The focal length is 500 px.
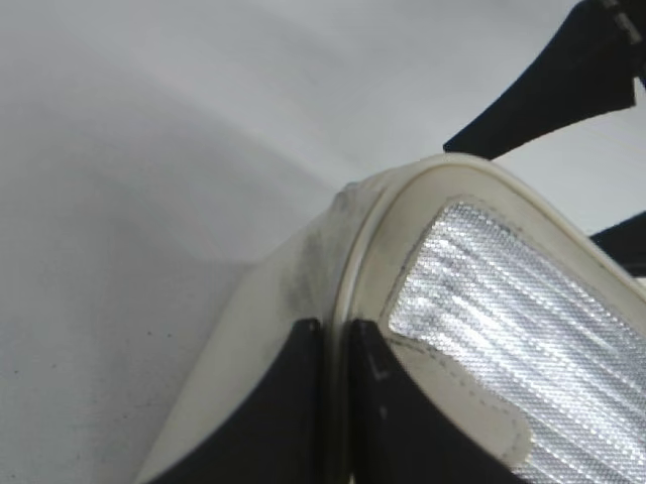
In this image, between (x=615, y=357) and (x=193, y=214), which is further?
(x=193, y=214)

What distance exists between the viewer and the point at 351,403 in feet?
0.328

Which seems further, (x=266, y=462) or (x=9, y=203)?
(x=9, y=203)

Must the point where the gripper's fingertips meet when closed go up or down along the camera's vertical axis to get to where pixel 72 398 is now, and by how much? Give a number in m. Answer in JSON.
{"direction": "down", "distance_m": 0.043}

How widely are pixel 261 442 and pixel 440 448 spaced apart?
0.025 m

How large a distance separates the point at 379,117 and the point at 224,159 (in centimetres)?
10.9

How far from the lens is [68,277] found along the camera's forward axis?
24.0cm

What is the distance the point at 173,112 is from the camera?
28.0 cm

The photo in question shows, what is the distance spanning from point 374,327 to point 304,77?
235mm

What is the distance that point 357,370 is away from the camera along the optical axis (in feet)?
0.312

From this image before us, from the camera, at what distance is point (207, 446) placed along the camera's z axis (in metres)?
0.070

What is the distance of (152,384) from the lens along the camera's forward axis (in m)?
0.240

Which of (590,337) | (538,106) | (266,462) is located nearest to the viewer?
(266,462)

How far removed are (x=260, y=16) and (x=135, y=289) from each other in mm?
186

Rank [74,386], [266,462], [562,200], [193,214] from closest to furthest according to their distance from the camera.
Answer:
[266,462], [74,386], [193,214], [562,200]

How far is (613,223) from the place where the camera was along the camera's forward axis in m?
0.373

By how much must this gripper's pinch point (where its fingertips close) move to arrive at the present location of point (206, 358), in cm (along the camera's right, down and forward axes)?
(-6.0, 3.0, 12.6)

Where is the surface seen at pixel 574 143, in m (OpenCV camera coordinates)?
(0.192, -0.063, 0.383)

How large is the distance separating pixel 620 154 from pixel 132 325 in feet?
1.235

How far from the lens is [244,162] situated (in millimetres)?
286

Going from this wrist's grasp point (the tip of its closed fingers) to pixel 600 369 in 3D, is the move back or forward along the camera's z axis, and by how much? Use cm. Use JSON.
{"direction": "forward", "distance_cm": 3.0}

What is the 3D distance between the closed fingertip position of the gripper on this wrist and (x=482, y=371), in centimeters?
4.4

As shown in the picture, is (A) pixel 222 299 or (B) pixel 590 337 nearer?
(B) pixel 590 337

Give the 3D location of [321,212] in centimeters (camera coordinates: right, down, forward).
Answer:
(-0.1, -0.8, 29.4)

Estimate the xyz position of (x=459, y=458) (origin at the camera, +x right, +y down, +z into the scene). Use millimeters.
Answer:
(18, 31, 67)

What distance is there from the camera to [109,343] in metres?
0.238

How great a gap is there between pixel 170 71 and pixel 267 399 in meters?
0.247
